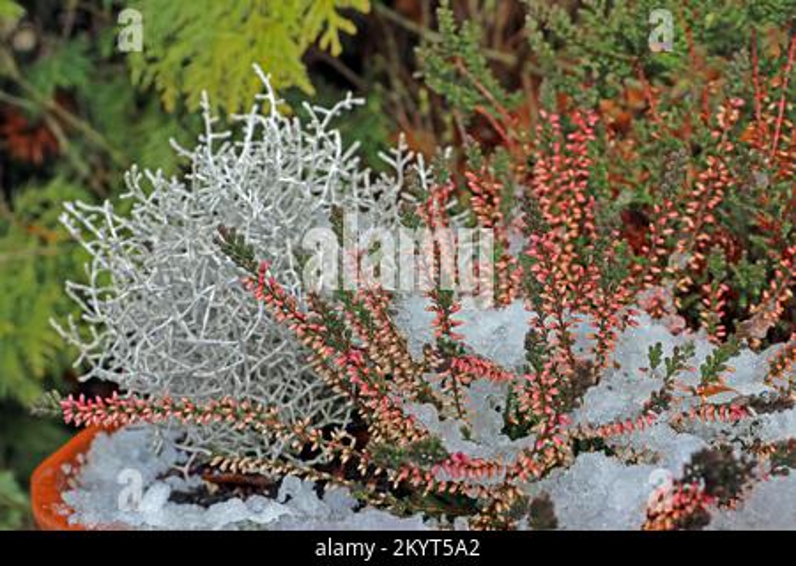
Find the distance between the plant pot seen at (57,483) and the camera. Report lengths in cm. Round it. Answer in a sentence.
The depth of the plant pot seen at (57,483) is 91 cm.

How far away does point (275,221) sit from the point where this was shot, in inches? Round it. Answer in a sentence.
The distance from the camera to point (275,221) is 35 in.

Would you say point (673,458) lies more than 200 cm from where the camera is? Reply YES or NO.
NO

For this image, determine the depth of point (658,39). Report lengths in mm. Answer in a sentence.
Point (658,39) appears at a camera distance of 906 mm.

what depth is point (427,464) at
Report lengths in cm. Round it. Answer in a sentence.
Looking through the camera, point (427,464) is about 74 cm away.

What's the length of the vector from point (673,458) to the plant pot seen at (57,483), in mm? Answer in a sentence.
The straight-line distance between point (673,458) and the plant pot seen at (57,483) is 333 mm.

